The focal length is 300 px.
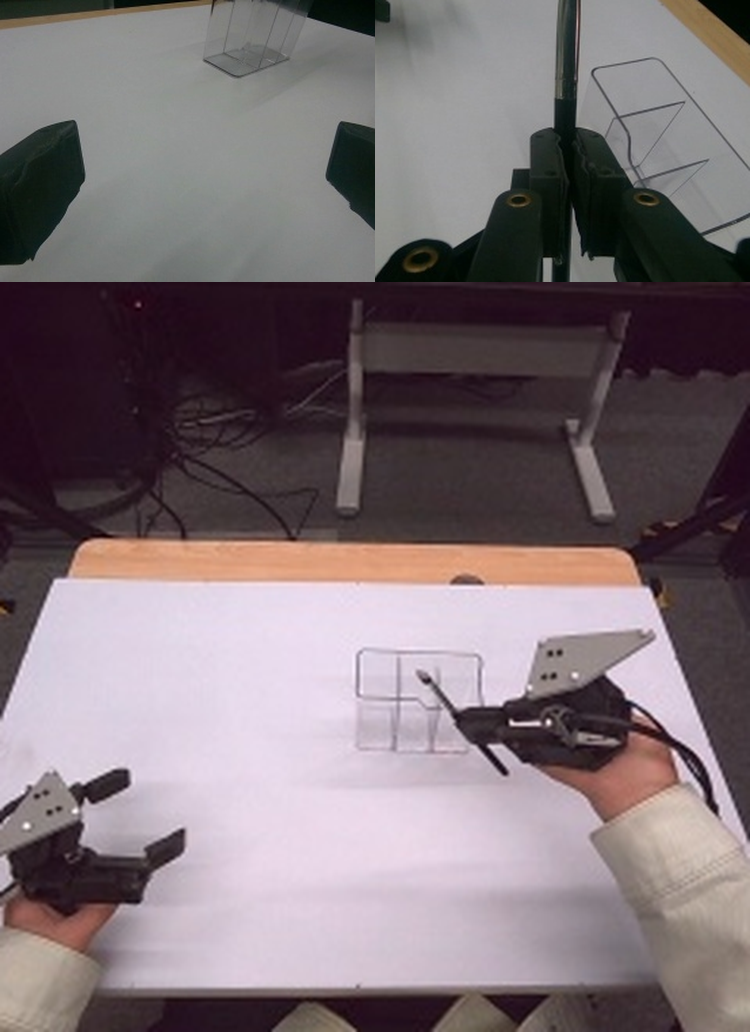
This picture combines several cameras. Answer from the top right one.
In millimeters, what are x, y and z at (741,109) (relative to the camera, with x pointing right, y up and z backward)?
(212, 38, -366)

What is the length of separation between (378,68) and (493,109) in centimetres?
14.8

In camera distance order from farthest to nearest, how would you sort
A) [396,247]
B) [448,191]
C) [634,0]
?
[634,0] > [448,191] > [396,247]

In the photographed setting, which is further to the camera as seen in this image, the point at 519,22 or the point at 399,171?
the point at 519,22

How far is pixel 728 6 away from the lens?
150.9cm

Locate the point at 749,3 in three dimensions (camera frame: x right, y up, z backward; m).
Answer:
(0.877, 0.649, -1.439)

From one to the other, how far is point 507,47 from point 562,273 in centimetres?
32.7

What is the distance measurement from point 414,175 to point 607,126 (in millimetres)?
177

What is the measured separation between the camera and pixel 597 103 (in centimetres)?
21.8

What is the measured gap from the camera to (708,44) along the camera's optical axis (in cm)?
46.0

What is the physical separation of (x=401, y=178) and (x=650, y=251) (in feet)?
0.84

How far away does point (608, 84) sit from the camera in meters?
0.24

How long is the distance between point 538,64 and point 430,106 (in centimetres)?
13.8

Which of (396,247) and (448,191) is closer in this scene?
(396,247)

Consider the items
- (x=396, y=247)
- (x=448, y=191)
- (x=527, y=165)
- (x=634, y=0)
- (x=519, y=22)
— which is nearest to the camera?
(x=396, y=247)

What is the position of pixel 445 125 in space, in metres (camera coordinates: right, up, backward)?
(-0.120, 0.016, -0.294)

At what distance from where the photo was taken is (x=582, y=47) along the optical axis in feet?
1.29

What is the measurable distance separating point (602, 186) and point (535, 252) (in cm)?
2.6

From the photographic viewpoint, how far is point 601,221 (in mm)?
75

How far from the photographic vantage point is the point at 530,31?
0.40 meters

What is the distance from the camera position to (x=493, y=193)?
261 millimetres

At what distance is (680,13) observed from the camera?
0.50m

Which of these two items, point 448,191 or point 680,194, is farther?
point 680,194
